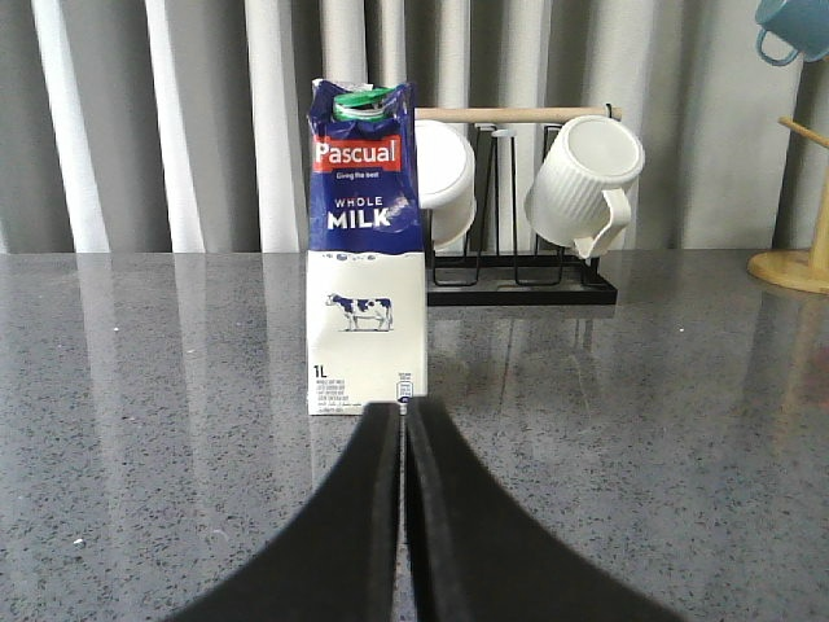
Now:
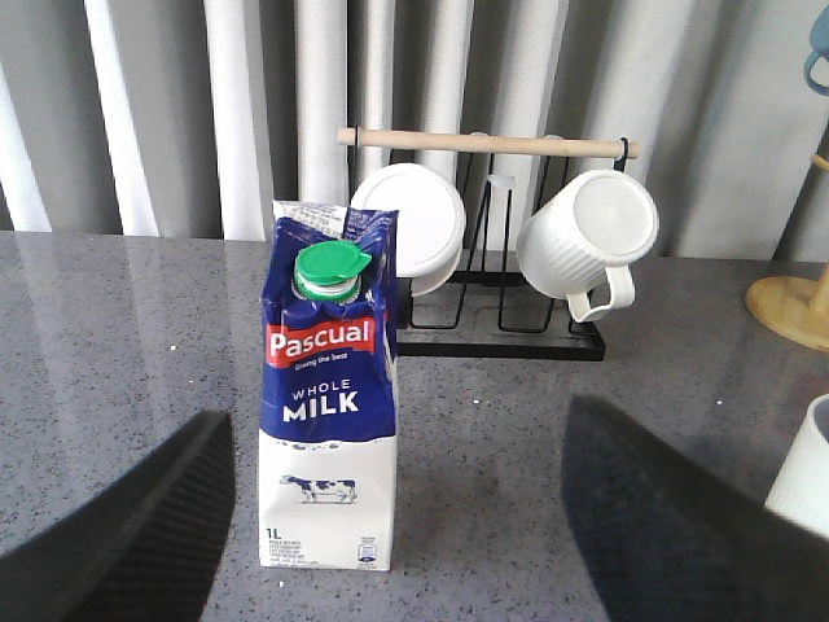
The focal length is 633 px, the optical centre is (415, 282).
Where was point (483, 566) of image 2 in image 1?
[513, 413]
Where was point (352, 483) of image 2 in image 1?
[388, 303]
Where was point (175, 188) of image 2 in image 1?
[220, 205]
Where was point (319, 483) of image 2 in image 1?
[359, 303]
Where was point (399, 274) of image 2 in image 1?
[420, 203]
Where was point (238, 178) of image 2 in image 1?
[276, 190]
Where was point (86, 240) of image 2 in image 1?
[140, 256]
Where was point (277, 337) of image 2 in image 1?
[322, 146]
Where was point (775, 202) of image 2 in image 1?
[761, 190]
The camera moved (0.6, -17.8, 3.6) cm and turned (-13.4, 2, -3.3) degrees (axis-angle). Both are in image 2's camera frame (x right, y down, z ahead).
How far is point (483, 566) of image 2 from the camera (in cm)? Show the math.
Match in image 1: (513, 413)
Lens distortion: small
With the camera's turn undone = (513, 413) rotated by (13.4, -2, 3.3) degrees = (485, 268)
Disparity in y = 268 - 566 = -298 px
Pixels from centre = 268 - 282 = -14 px
Depth = (focal length * move down - pixels from centre * move ahead) / disparity = (633 * (-17.8) - (-14) * 3.6) / (-298) = (-11267.4 - (-50.4)) / (-298) = -11217 / (-298) = 37.6 cm
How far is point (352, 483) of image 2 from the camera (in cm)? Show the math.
Match in image 1: (388, 303)
Lens distortion: small
With the camera's turn undone = (388, 303) rotated by (13.4, -2, 3.3) degrees = (368, 151)
Disparity in y = 151 - 483 = -332 px
Pixels from centre = 151 - 282 = -131 px
Depth = (focal length * move down - pixels from centre * move ahead) / disparity = (633 * (-17.8) - (-131) * 3.6) / (-332) = (-11267.4 - (-471.6)) / (-332) = -10795.8 / (-332) = 32.5 cm
